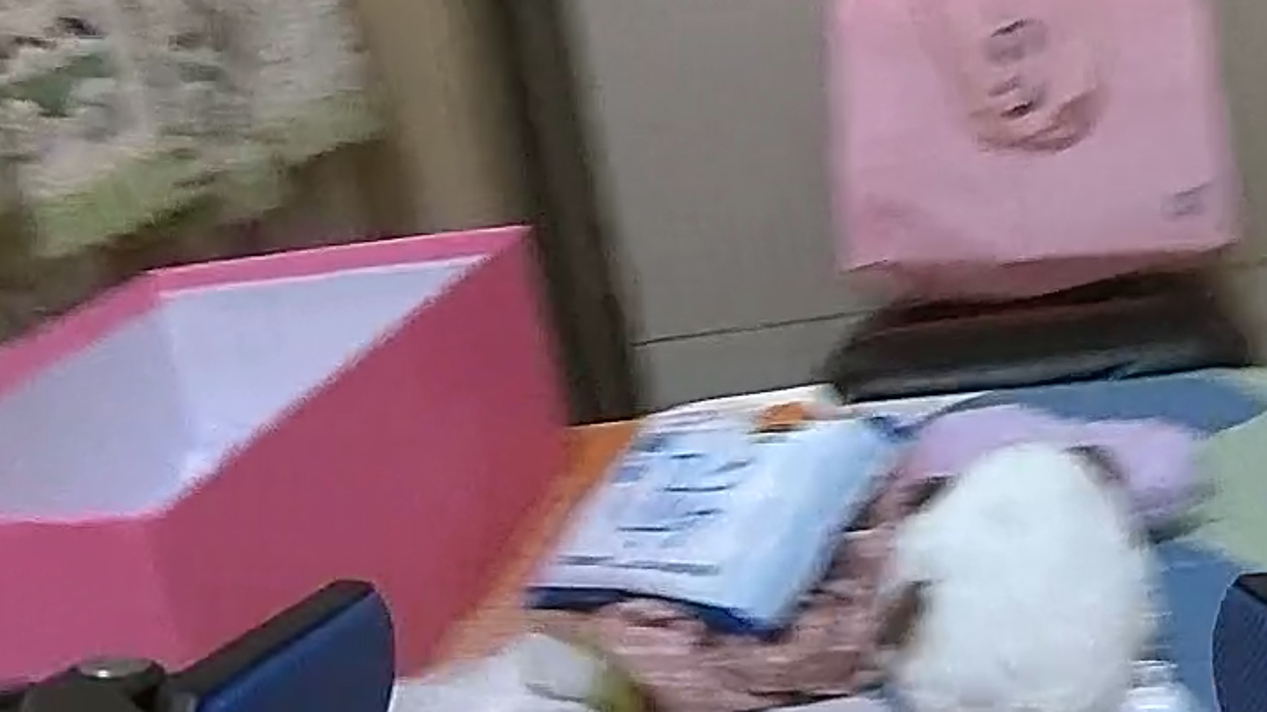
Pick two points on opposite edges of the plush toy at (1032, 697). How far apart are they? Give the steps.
True size ≈ 6.1 cm
Edges: (887, 683), (1124, 707)
Size in pixels = sqrt((1124 - 887)^2 + (707 - 683)^2) = 238 px
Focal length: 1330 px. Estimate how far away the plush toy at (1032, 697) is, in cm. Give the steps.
Depth = focal length * true size / size in pixels = 1330 * 6.1 / 238 = 34.1 cm
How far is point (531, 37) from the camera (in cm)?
146.4
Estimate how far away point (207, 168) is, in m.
1.135
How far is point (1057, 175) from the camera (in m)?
1.059
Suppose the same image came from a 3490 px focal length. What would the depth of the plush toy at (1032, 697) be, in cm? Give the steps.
Depth = focal length * true size / size in pixels = 3490 * 6.1 / 238 = 89.4 cm
